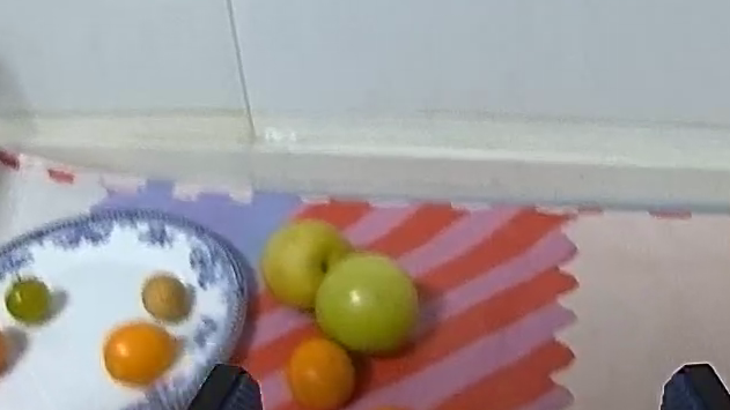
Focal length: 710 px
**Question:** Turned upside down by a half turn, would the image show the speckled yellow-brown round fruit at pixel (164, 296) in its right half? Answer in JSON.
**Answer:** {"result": "yes"}

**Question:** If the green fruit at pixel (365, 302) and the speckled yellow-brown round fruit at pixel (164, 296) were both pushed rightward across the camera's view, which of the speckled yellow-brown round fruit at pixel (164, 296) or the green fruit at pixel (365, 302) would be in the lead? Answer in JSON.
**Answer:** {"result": "the green fruit"}

